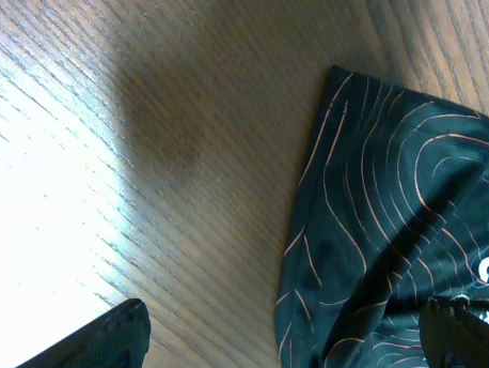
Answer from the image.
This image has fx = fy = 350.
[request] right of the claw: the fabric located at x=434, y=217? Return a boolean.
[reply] true
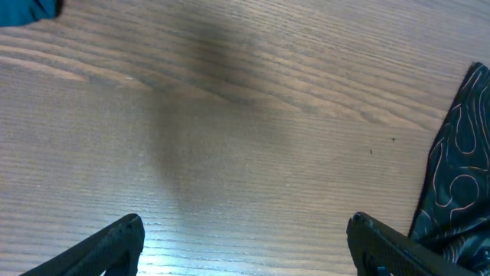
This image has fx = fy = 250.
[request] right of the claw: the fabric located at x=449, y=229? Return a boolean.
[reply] true
